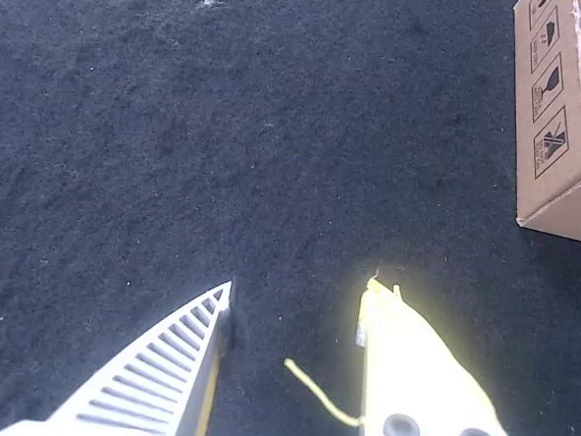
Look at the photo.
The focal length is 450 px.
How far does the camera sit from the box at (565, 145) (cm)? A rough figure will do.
About 18 centimeters from the camera.
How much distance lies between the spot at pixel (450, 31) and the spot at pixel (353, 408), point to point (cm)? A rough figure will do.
It comes to 21 centimeters.
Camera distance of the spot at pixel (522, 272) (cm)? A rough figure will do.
Depth: 19 centimeters.
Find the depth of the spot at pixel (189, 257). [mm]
The depth is 180 millimeters.
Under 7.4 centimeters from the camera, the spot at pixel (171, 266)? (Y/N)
N
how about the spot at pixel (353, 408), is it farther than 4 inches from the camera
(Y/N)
Y
